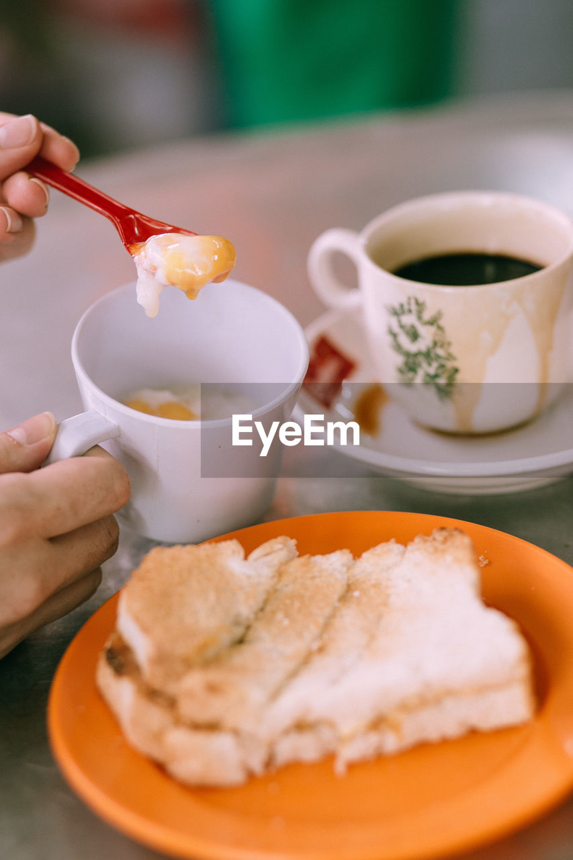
Who's closer to the camera, the toast sandwich or the red plastic spoon seen at (103, 204)?

The toast sandwich.

Can you tell how far the black coffee is from the camera, in m?

Roughly 0.484 m.

Longest side of the black coffee — how long, in m?

Roughly 0.058 m.

What's the real length of the toast sandwich, longest dimension, in m?

Roughly 0.120 m.

